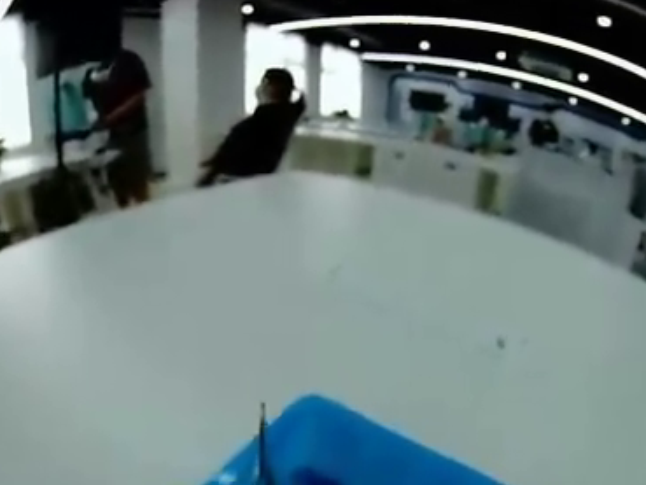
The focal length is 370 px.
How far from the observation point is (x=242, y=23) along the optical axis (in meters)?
3.94

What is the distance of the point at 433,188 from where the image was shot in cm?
251.3

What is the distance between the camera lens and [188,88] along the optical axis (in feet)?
12.10

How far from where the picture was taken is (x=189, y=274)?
41.5 centimetres

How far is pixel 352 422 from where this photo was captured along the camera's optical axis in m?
0.16

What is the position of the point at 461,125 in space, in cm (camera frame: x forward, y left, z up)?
(477.4, -194.8, 167.8)

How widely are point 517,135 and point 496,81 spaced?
1.01m

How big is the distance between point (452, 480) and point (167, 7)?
188.82 inches

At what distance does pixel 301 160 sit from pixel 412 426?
3.42m

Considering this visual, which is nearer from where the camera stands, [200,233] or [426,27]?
[200,233]

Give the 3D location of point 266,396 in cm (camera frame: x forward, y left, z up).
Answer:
(24.4, 3.8, -10.8)

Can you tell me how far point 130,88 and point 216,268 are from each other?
7.350 feet

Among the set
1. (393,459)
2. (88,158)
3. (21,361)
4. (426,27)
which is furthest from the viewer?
(426,27)

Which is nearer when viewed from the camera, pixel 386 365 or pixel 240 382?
pixel 240 382

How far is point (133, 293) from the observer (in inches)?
14.28

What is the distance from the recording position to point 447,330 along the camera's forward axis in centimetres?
35.0

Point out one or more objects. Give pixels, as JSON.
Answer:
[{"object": "tweezers", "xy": [261, 459]}]

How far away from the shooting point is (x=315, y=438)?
170 millimetres
